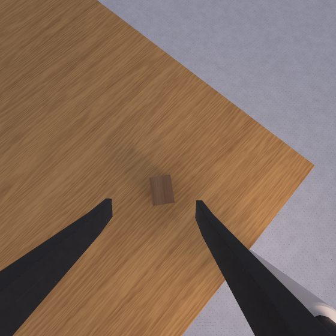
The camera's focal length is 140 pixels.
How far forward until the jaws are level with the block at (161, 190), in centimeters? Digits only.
11.4
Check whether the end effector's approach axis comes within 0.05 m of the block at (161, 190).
Yes.
